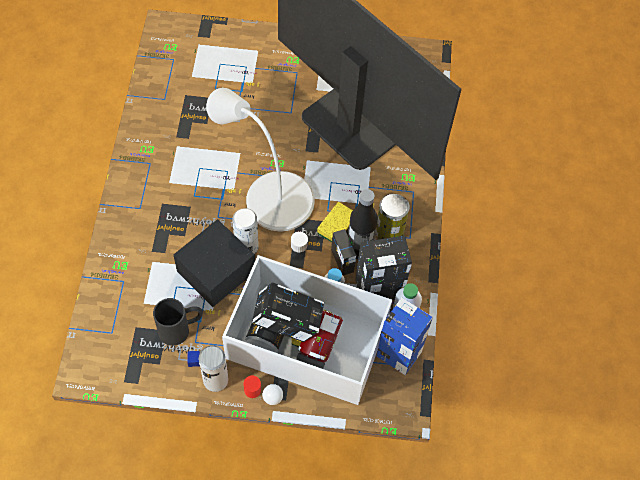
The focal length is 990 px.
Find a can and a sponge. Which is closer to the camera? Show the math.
Can: pixel (213, 368), depth ≈ 196.7 cm
Sponge: pixel (335, 221), depth ≈ 225.8 cm
Compare the depths: 196.7 < 225.8
Closer: can
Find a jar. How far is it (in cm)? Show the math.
Pixel: (321, 341)
Edge pixels: (309, 364), (329, 312)
Span in the image = √((329 - 309)² + (364 - 312)²) = 56 px
Actual span ≈ 11.5 cm
Distance = focal length × actual span / span in the image = 990 × 11.5 / 56 = 203.3 cm
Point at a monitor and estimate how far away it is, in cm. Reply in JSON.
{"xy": [369, 84], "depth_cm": 222.2}
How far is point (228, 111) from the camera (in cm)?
213.5
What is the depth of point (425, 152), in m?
2.215
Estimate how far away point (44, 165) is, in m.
3.190
